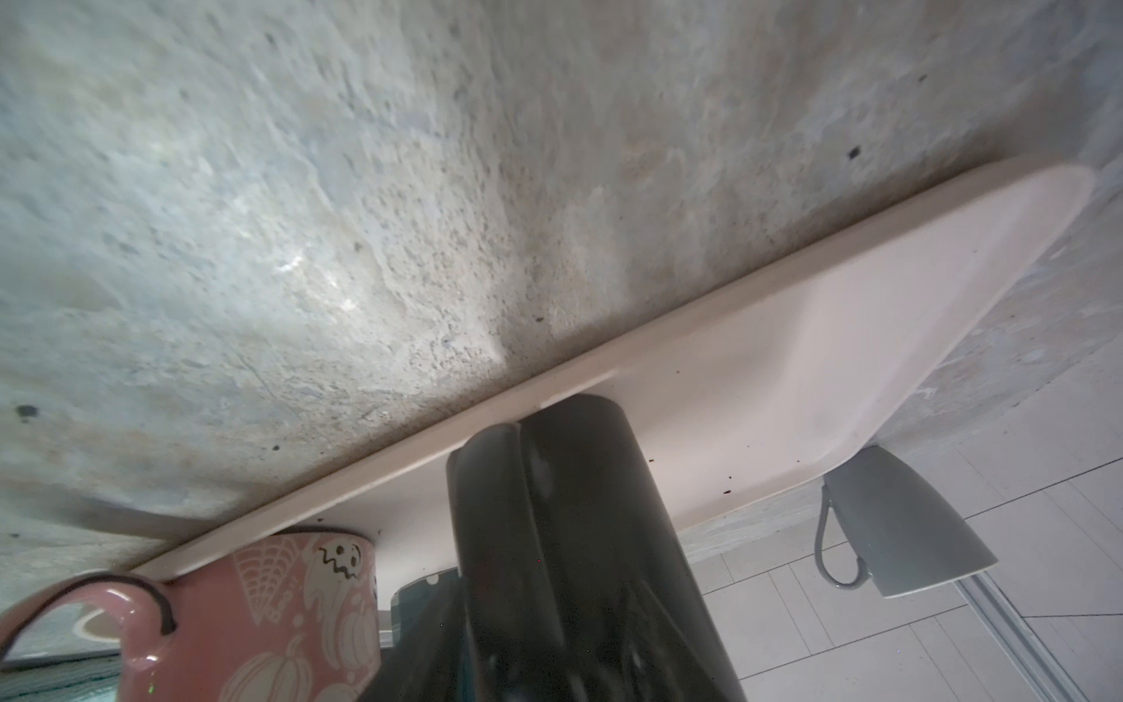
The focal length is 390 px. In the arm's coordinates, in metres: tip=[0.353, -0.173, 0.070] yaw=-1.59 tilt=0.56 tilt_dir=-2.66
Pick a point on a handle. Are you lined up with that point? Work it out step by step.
Handle: at (134, 601)
Spot straight below the gripper: (492, 414)
Error right in the picture ≈ -0.124 m
Error up in the picture ≈ -0.037 m
Picture right, in the arm's axes = (cos(yaw), sin(yaw)) = (cos(-1.59), sin(-1.59)) = (-0.019, -1.000)
Picture up, in the arm's axes = (-sin(yaw), cos(yaw)) = (1.000, -0.019)
Move = error right × picture right + error up × picture up = -0.124 × (-0.019, -1.000) + (-0.037) × (1.000, -0.019) = (-0.035, 0.125) m
New position = tip + move = (0.353, -0.173) + (-0.035, 0.125) = (0.318, -0.048) m
Length of the move = √((-0.035)² + 0.125²) = 0.130 m
Lined up (within 0.02 m)? 0.130 ≥ 0.02, so no
